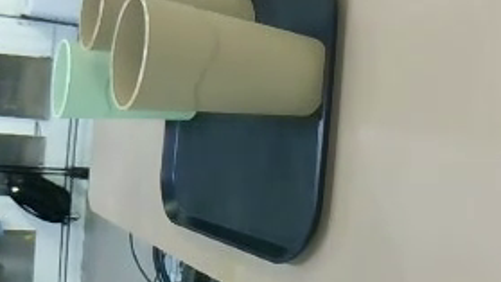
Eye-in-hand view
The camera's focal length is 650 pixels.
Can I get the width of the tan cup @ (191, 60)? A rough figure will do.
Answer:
About 7 cm across.
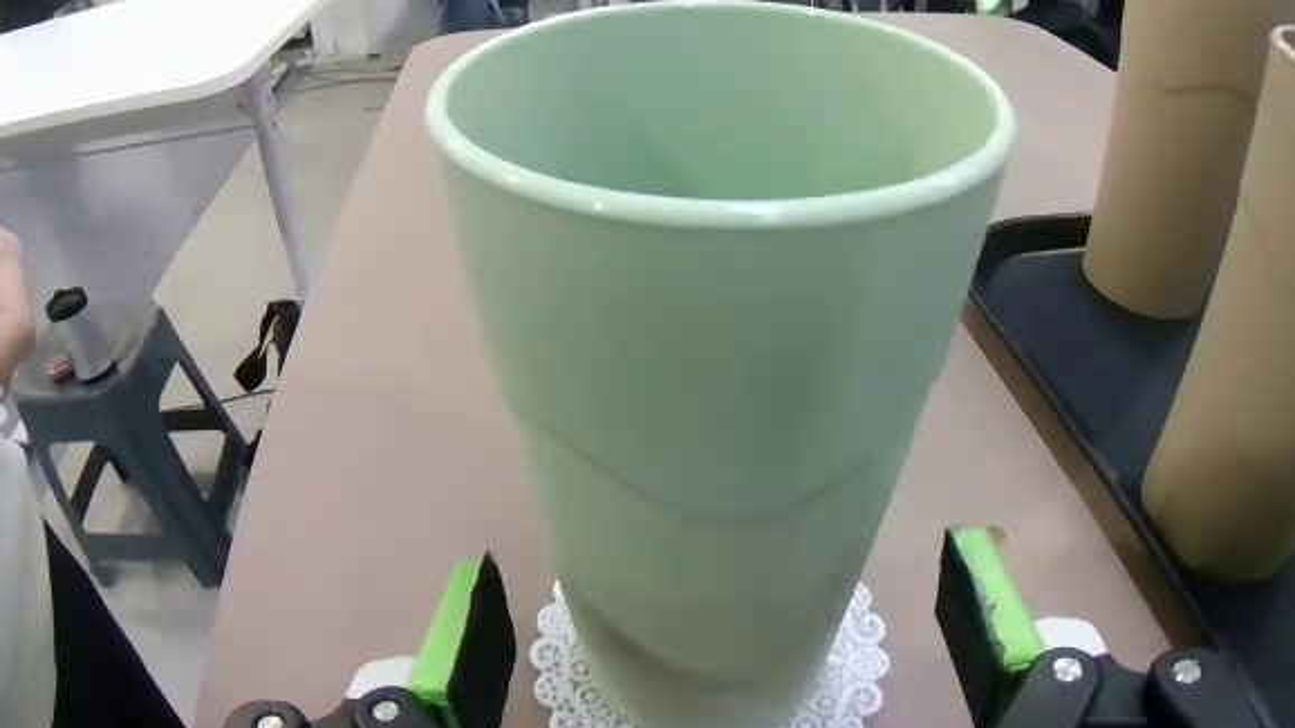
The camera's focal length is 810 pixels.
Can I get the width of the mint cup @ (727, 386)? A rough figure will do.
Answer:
About 7 cm across.
